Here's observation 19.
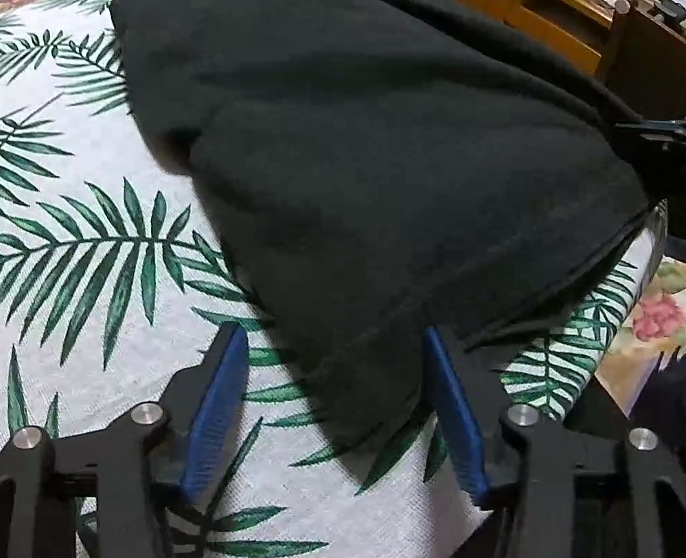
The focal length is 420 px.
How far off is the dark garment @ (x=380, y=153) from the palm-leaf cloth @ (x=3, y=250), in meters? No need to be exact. 0.16 meters
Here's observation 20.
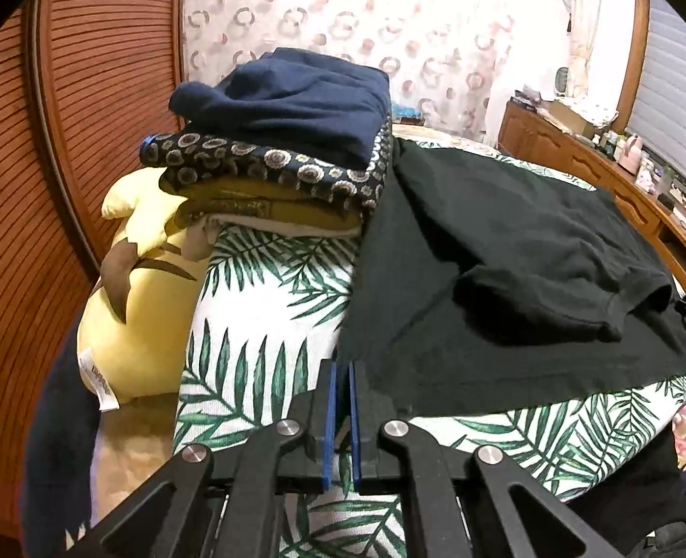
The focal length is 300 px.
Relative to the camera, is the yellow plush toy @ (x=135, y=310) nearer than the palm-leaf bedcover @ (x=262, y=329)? No
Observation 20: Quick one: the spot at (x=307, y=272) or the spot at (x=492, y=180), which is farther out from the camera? The spot at (x=492, y=180)
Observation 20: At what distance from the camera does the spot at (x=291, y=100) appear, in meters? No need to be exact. 0.19 meters
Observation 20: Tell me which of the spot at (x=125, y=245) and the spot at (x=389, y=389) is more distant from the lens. The spot at (x=125, y=245)
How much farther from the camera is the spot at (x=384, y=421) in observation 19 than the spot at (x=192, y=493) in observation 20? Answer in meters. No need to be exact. 0.08 meters
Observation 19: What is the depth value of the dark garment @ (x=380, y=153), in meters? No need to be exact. 0.16 meters
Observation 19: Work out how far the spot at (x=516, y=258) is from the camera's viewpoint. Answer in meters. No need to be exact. 0.15 meters
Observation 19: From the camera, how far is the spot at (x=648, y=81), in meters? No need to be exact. 0.55 meters
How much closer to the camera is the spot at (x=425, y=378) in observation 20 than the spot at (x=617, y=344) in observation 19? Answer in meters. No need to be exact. 0.33 meters
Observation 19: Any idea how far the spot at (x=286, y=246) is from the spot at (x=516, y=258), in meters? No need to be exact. 0.08 meters
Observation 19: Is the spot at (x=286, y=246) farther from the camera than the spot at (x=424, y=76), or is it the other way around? The spot at (x=424, y=76)
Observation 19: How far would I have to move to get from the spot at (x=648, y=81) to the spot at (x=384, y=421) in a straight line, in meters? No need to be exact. 0.78 meters
